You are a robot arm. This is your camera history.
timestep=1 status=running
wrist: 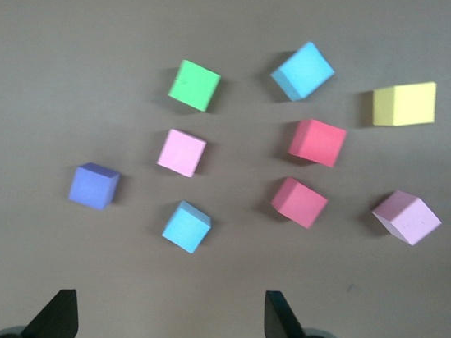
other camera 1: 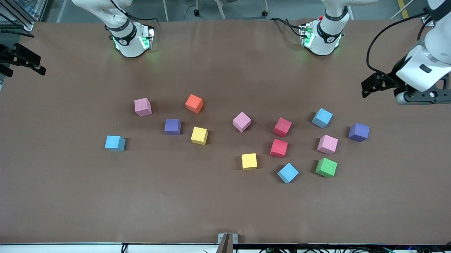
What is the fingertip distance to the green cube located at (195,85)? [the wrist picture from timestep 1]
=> 0.400m.
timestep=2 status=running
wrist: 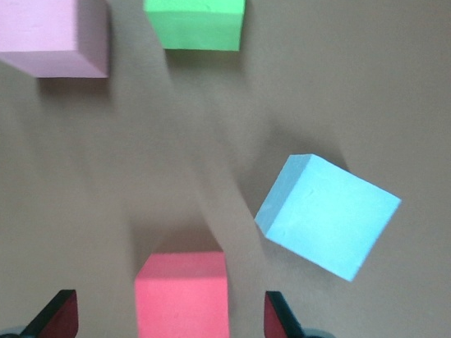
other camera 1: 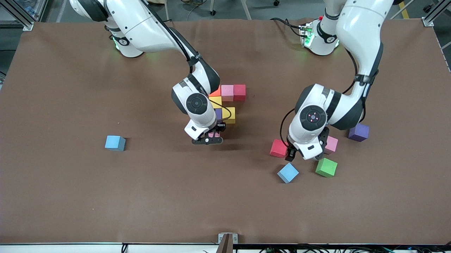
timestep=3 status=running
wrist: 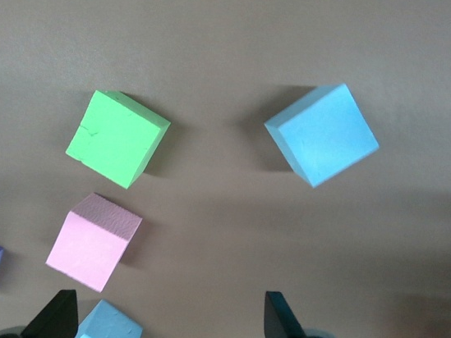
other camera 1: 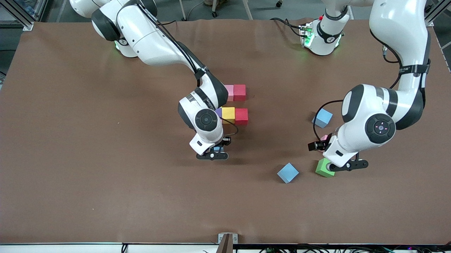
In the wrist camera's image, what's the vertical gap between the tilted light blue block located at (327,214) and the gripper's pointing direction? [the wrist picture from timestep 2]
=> Up by 0.044m.
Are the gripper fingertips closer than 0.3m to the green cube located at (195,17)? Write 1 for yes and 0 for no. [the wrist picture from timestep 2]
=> 1
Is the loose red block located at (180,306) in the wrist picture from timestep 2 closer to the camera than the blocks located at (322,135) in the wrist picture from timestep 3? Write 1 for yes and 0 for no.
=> 1
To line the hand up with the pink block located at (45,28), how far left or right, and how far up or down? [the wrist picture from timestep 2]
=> Left by 0.082m and up by 0.160m.
